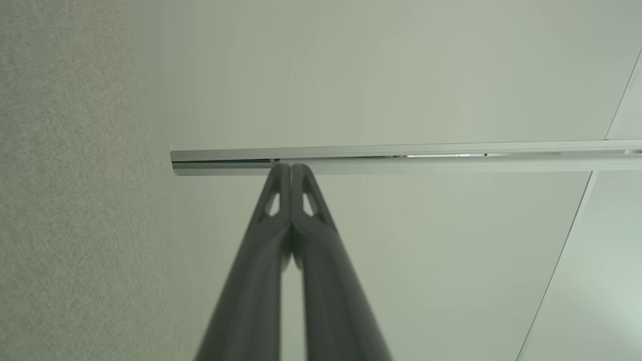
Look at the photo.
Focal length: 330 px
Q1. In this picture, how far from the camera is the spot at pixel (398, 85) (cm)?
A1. It's 68.4 centimeters away.

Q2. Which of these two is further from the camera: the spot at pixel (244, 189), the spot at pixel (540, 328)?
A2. Probably the spot at pixel (540, 328).

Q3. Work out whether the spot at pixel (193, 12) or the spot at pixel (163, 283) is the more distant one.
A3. It would be the spot at pixel (193, 12).

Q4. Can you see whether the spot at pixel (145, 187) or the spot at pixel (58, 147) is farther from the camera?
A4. The spot at pixel (145, 187) is deeper.

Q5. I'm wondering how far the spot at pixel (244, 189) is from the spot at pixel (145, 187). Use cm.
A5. Roughly 46.3 centimeters.

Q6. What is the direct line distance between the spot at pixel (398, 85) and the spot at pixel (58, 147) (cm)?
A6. My estimate is 61.8 centimeters.

